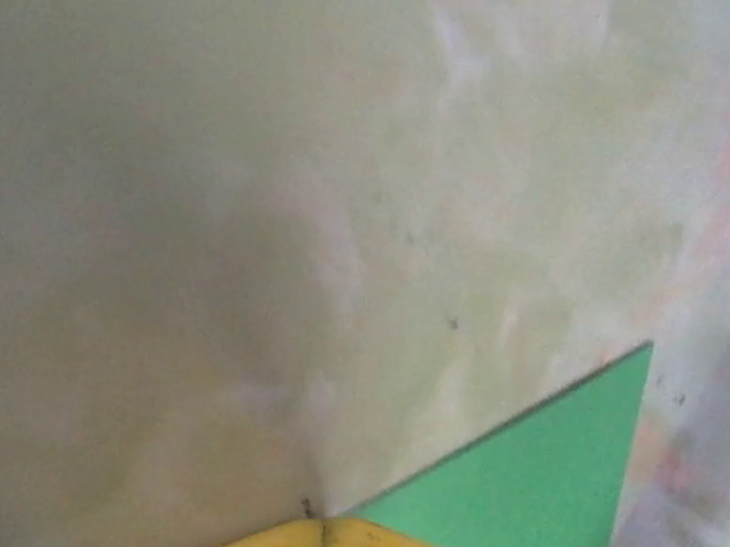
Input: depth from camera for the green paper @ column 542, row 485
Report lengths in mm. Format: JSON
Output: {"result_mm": 133}
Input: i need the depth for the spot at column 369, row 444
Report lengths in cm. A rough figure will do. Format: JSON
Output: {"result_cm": 9}
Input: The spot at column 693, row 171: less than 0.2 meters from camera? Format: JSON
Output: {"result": true}
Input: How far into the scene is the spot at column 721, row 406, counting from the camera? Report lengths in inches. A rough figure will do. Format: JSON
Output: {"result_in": 7}
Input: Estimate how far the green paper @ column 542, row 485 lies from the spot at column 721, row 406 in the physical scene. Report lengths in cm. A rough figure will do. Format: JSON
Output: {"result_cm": 8}
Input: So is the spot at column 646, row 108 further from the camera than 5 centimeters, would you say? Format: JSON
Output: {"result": true}
